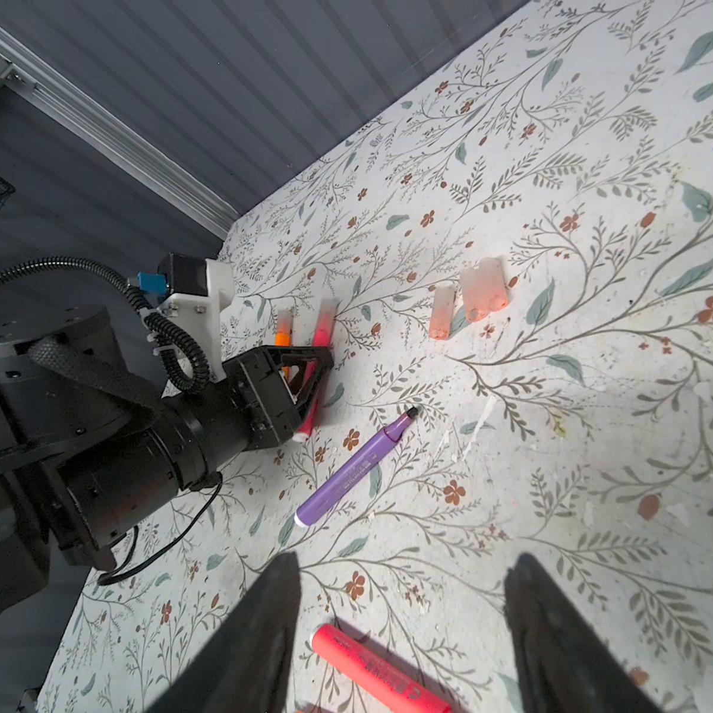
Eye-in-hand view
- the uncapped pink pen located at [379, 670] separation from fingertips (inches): 6.3
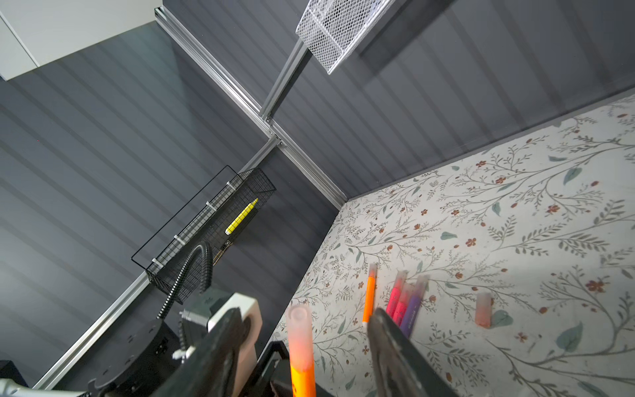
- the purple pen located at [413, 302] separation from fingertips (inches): 13.5
